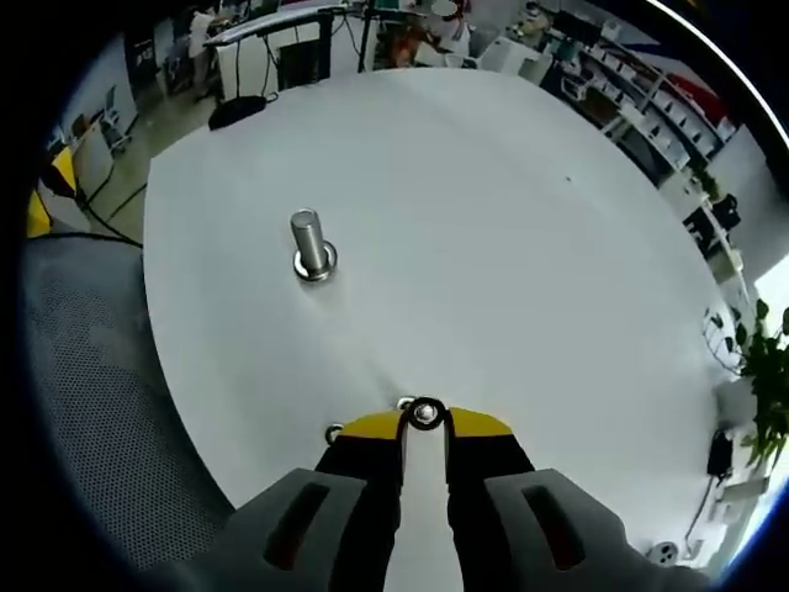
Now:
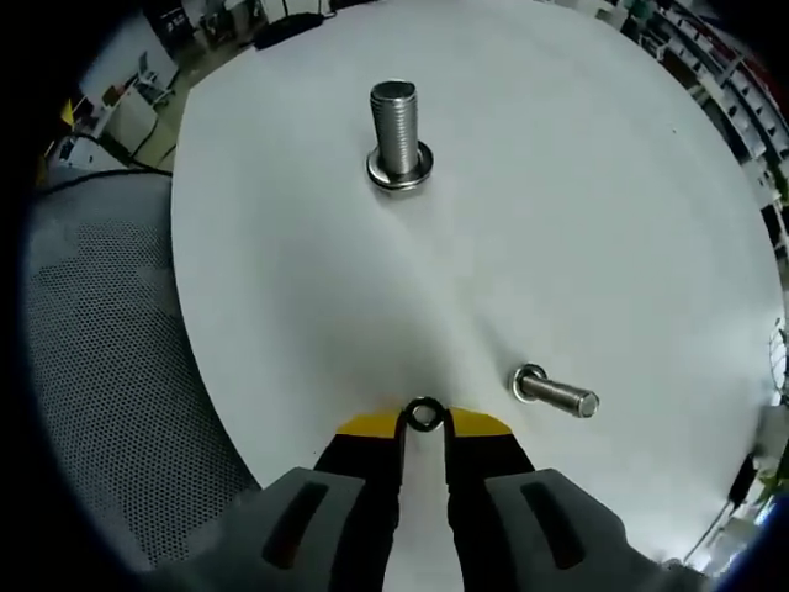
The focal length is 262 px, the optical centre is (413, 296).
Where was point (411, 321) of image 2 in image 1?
[328, 373]
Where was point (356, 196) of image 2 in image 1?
[287, 285]
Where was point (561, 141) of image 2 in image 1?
[445, 221]
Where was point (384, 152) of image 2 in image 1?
[303, 255]
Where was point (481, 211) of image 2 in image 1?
[374, 291]
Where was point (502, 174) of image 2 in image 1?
[391, 260]
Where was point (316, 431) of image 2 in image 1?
[269, 456]
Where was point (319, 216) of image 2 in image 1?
[262, 300]
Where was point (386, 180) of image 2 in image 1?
[306, 274]
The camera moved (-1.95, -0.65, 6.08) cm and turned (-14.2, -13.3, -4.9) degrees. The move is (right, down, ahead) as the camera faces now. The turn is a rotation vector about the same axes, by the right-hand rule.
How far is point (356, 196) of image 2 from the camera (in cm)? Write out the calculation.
Same point in image 1: (287, 285)
Lens distortion: too large to triangulate
Estimated depth ≈ 14.3 cm
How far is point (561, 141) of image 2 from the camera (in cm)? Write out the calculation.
Same point in image 1: (445, 221)
Lens distortion: too large to triangulate
Estimated depth ≈ 15.4 cm
